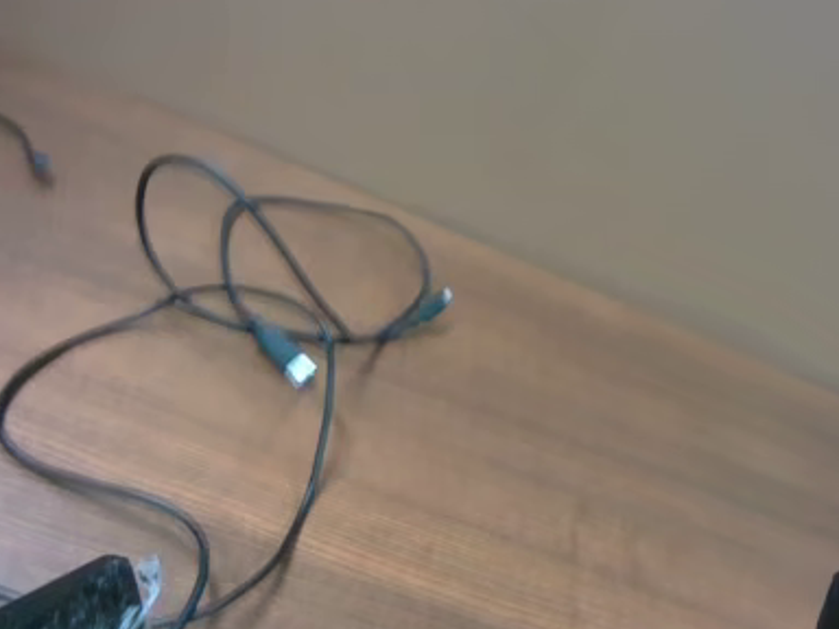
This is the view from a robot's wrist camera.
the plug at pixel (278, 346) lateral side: Left.
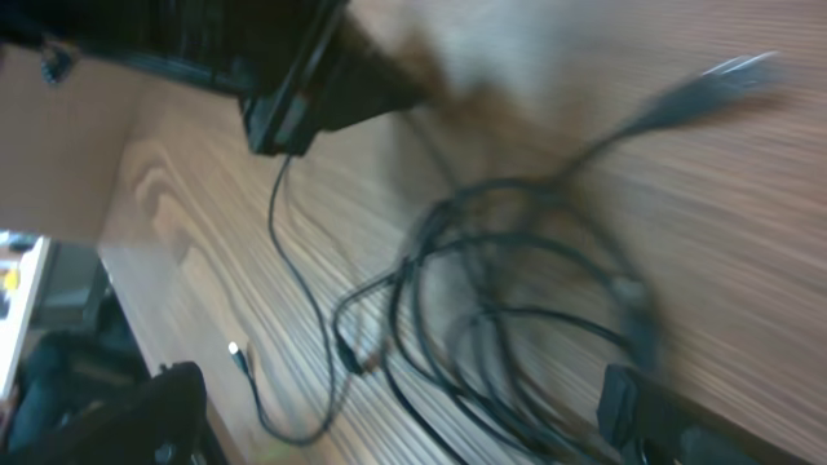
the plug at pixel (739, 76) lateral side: Right.
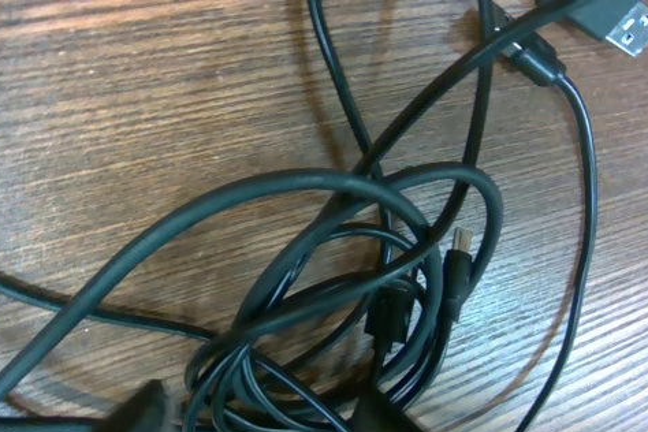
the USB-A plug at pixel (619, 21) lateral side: Right.
